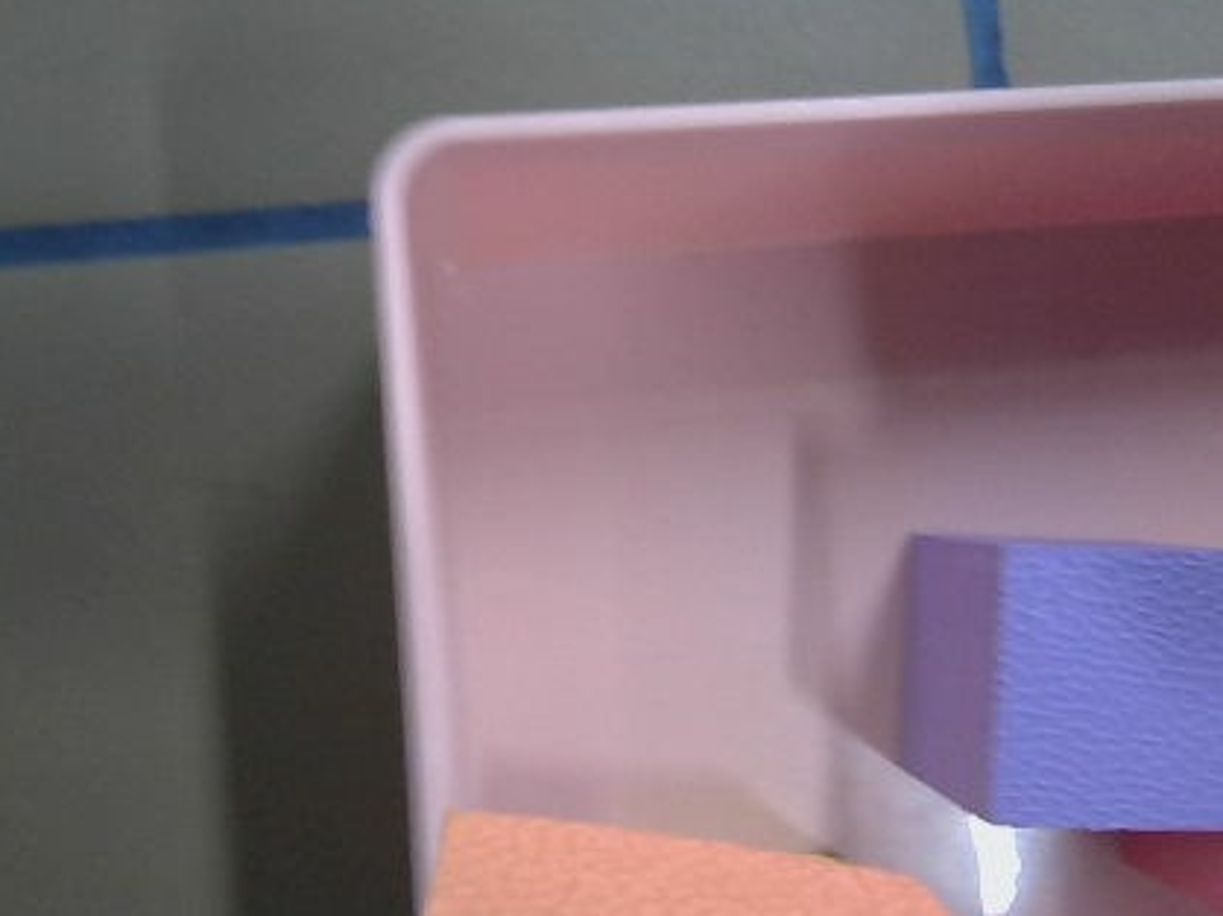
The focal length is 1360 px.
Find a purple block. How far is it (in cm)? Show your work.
Location: (1081, 677)
Edge pixels: (1077, 825), (1088, 542)
Size in the image = √((1088 − 1077)² + (825 − 542)²) = 283 px
Physical size ≈ 6.2 cm
Depth = focal length × physical size / size in the image = 1360 × 6.2 / 283 = 29.8 cm
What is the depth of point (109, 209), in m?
0.338
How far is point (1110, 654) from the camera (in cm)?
29.9
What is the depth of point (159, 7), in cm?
34.1
